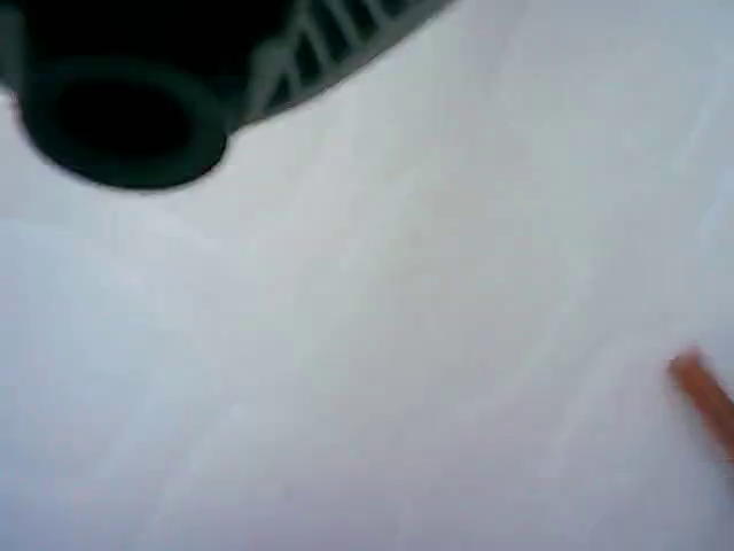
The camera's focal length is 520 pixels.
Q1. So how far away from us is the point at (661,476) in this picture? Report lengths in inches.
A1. I'd estimate 11.3in.

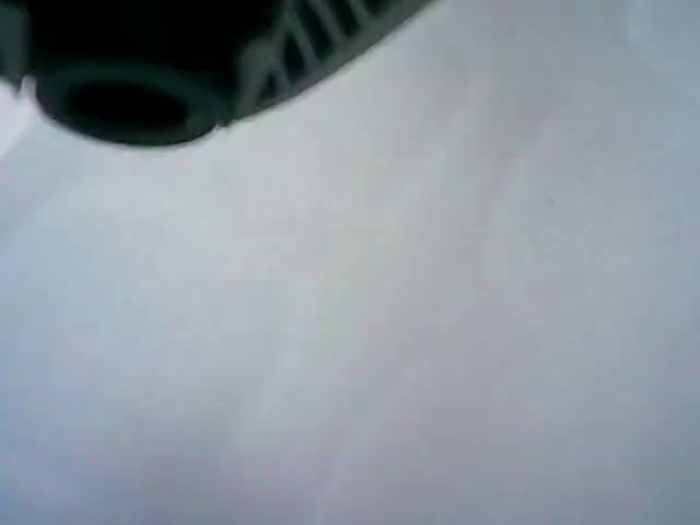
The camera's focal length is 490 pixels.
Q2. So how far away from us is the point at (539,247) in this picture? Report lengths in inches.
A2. I'd estimate 8.5in.

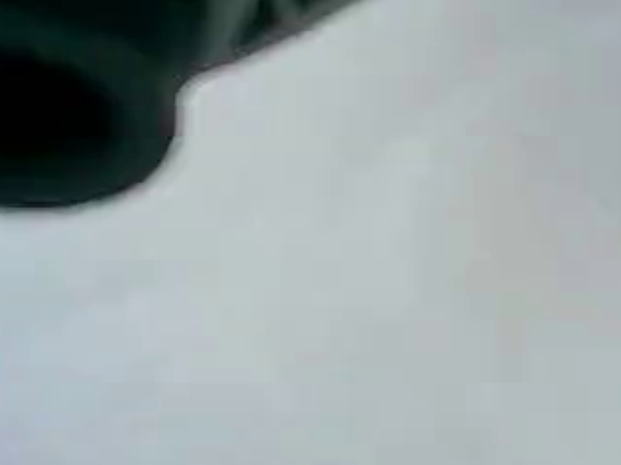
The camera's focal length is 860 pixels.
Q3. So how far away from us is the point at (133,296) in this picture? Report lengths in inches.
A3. I'd estimate 8.4in.

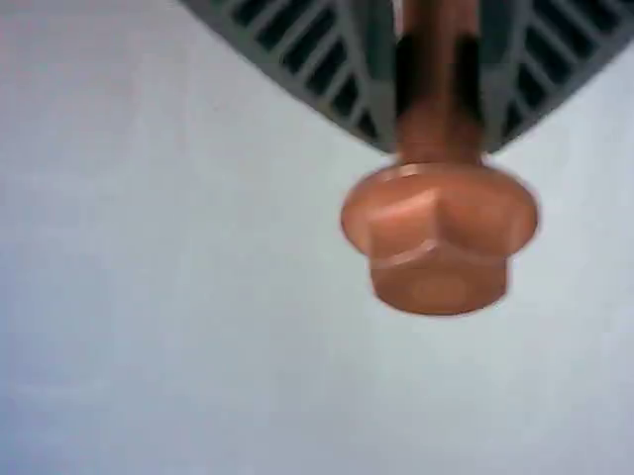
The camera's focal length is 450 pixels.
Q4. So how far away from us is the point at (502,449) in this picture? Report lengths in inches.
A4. I'd estimate 11.5in.

